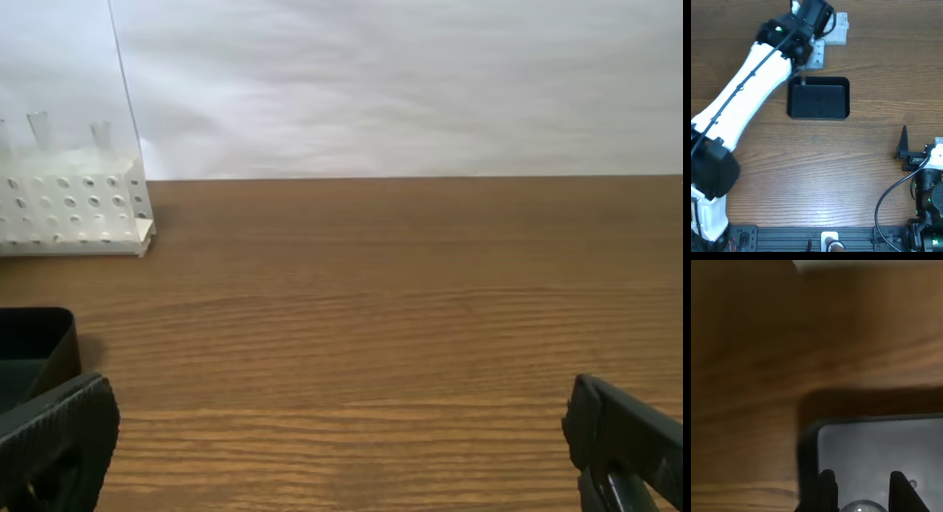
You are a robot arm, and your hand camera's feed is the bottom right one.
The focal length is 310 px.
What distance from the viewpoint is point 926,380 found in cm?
26.6

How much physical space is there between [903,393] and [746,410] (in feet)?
0.46

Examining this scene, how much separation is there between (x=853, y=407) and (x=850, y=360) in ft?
0.14

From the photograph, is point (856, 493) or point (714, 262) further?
point (714, 262)

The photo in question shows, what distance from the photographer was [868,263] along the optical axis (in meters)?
0.28

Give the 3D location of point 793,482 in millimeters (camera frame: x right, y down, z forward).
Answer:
(-19, 85, 283)

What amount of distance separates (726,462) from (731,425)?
3.2 centimetres

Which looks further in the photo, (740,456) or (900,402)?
(740,456)

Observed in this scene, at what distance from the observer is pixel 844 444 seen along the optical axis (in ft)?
0.89

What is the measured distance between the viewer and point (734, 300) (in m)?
0.29

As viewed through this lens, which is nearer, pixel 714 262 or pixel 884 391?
pixel 884 391

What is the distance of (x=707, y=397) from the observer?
0.29 meters

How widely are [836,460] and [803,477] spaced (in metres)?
0.03

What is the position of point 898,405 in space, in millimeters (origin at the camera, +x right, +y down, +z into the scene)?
(73, 18, 269)

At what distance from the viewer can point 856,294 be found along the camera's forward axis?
0.911 ft

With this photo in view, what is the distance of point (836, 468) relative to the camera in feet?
0.90

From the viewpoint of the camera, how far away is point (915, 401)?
267 millimetres

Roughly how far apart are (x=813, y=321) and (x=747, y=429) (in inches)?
4.47

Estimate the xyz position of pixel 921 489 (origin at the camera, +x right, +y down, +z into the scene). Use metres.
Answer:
(0.092, 0.091, 0.264)

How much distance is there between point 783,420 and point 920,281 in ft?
0.58

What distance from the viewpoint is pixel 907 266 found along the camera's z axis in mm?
271
